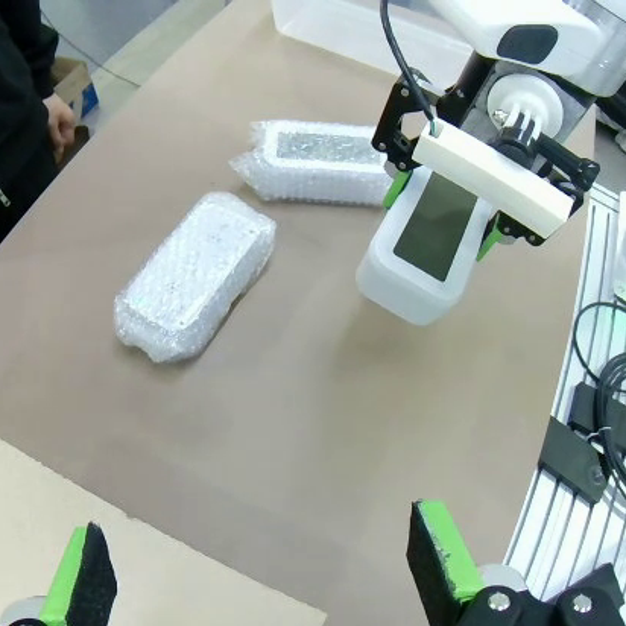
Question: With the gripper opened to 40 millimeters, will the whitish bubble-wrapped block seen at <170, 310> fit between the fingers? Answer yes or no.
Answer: No

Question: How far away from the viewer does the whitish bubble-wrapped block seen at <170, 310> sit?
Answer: Approximately 469 millimeters

